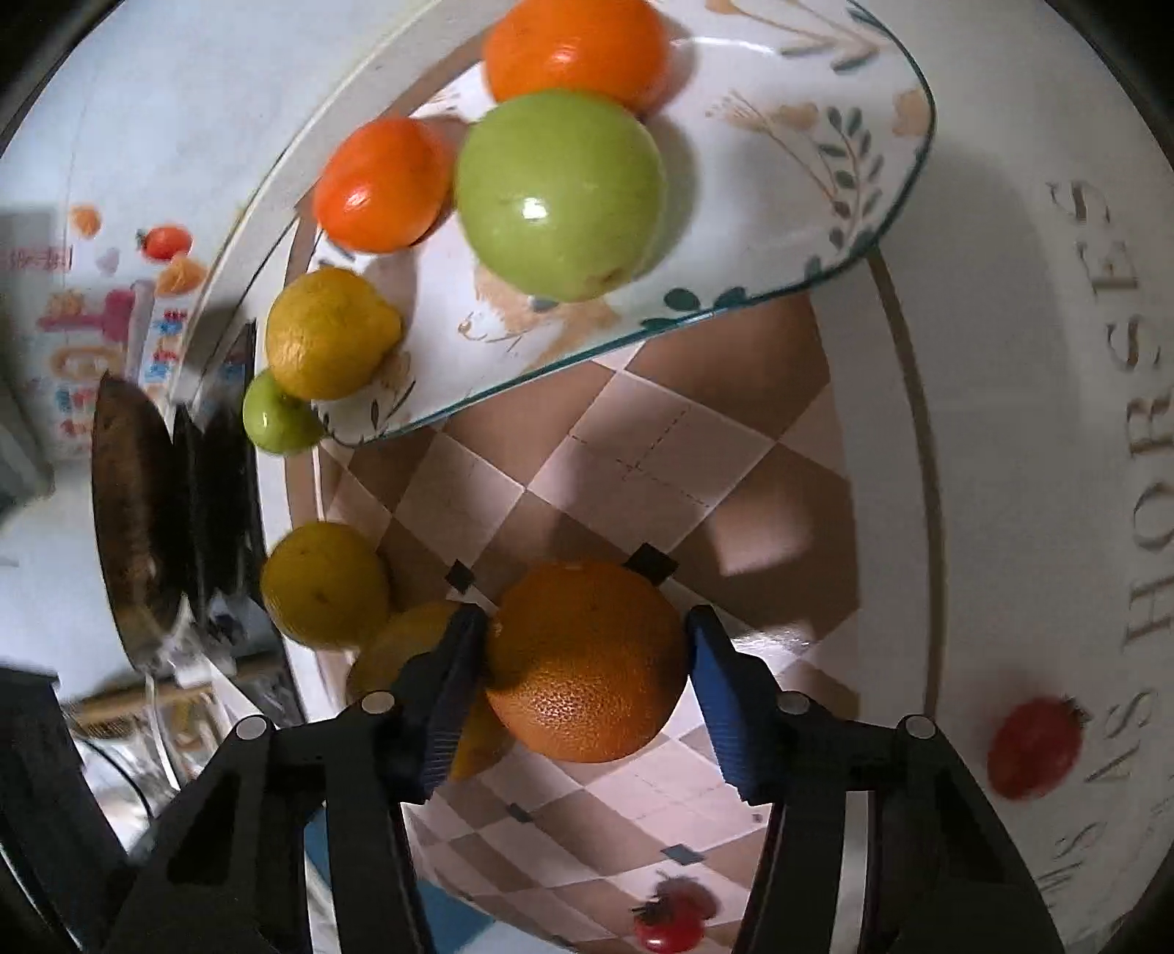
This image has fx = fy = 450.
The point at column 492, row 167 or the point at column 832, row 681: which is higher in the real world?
the point at column 492, row 167
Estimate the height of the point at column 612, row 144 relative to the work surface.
approximately 4.7cm
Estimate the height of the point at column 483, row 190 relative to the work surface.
approximately 5.7cm
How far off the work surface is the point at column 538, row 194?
approximately 5.4cm
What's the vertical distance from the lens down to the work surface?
approximately 12.2cm
